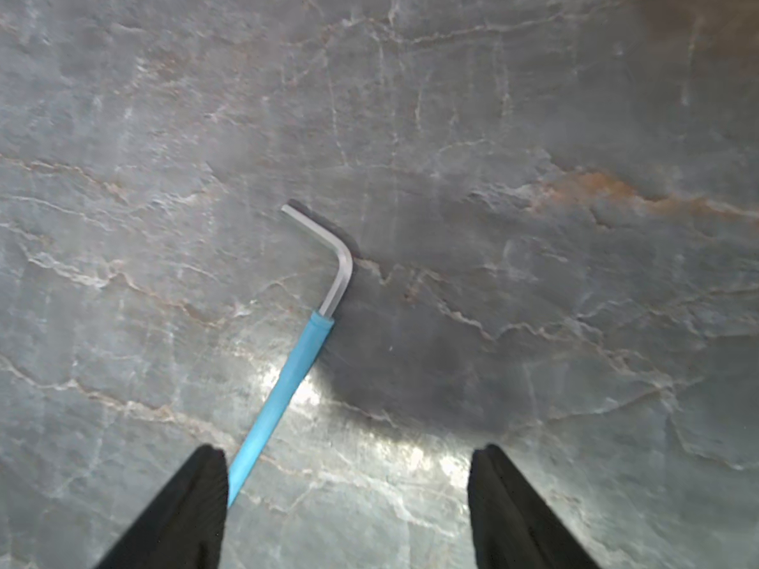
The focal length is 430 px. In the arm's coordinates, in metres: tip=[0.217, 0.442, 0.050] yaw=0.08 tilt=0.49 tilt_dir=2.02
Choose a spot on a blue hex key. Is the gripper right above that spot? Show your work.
Blue hex key: at (281, 387)
Spot straight below the gripper: (364, 410)
Gap right in the image ≈ -0.025 m
Gap up in the image ≈ 0.007 m
Image right, in the arm's axes = (cos(yaw), sin(yaw)) = (cos(0.08), sin(0.08)) = (0.997, 0.080)
Image up, in the arm's axes = (-sin(yaw), cos(yaw)) = (-0.080, 0.997)
Move = gap right × image right + gap up × image up = -0.025 × (0.997, 0.080) + 0.007 × (-0.080, 0.997) = (-0.025, 0.005) m
New position = tip + move = (0.217, 0.442) + (-0.025, 0.005) = (0.192, 0.447) m
Distance to move = √((-0.025)² + 0.005²) = 0.025 m
Lined up (within 0.02 m)? 0.025 ≥ 0.02, so no
